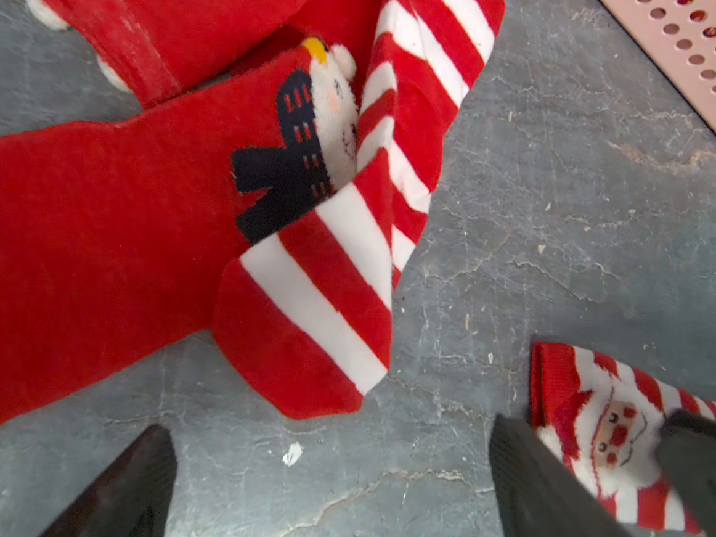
distance from fingertips to the wide-striped sock at pixel [301, 319]:
6 cm.
